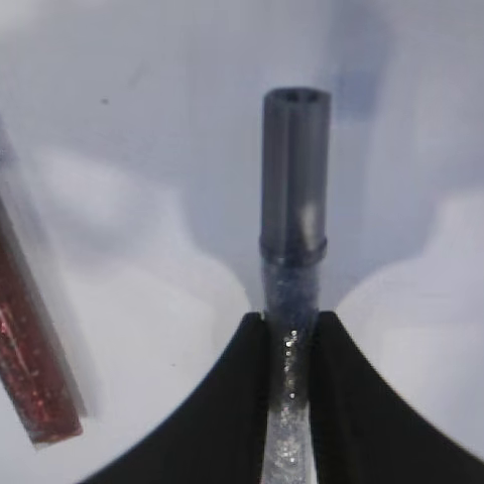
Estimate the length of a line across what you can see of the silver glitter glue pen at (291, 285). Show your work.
Real size ≈ 1.2 cm
Edges: (264, 285), (317, 286)
Size in the image = √((317 − 264)² + (286 − 285)²) = 53 px
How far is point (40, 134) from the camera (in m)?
0.111
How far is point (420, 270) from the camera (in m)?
0.126
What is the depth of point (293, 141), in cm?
9.1
